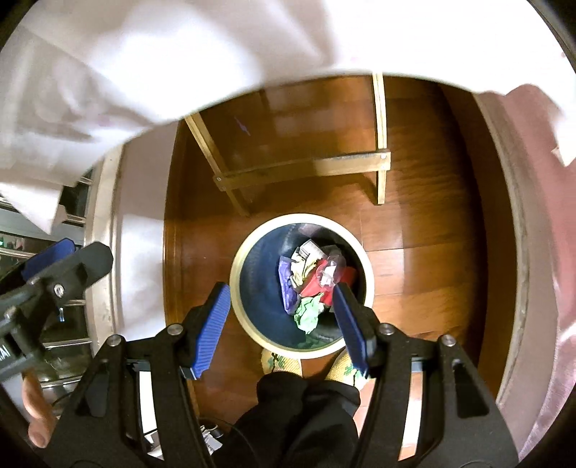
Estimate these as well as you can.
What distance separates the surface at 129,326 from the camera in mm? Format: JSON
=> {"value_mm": 467}
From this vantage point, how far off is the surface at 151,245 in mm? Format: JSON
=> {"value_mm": 600}
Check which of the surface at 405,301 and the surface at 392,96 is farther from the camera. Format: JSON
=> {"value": "surface at 392,96"}
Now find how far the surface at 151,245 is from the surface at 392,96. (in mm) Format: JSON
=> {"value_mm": 915}
